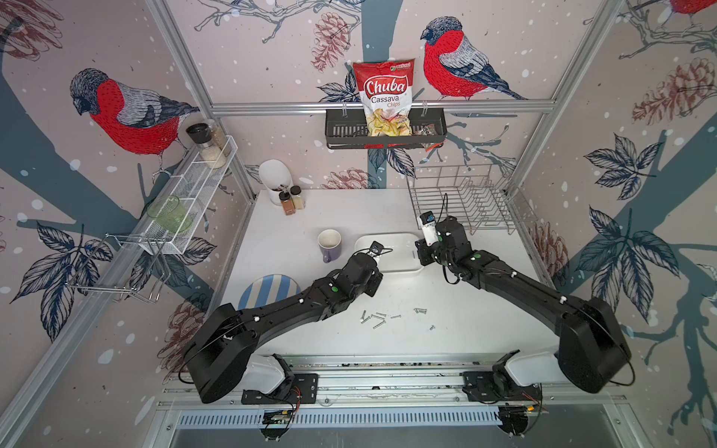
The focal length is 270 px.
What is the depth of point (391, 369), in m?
0.81
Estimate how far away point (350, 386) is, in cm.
76.1
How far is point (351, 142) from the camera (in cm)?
92.8
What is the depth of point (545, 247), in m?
1.04
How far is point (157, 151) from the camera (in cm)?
75.5
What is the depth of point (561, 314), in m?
0.45
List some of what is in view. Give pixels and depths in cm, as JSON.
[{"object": "black wire basket", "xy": [344, 130], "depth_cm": 95.3}, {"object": "metal wire hanger rack", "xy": [136, 266], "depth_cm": 68.5}, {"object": "white utensil holder", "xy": [277, 176], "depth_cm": 112.9}, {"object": "yellow spice bottle", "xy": [299, 202], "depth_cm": 114.7}, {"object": "black lid spice jar", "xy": [201, 134], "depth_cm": 79.9}, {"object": "orange spice bottle", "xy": [289, 208], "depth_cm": 113.0}]
